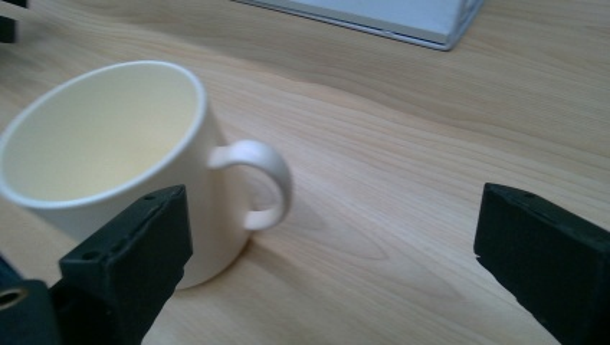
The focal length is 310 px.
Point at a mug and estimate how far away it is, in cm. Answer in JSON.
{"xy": [123, 163], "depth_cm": 16.9}
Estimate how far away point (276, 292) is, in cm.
17.0
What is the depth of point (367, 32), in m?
0.31
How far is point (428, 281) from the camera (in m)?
0.17
